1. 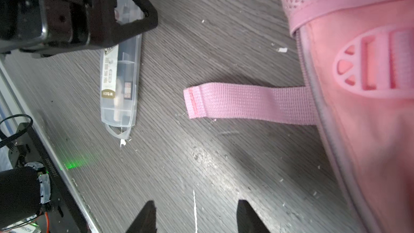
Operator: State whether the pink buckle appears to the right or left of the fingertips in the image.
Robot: Right
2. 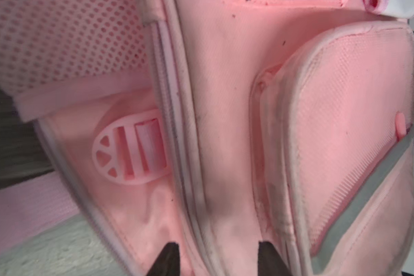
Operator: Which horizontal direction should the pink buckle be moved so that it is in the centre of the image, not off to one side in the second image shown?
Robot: Right
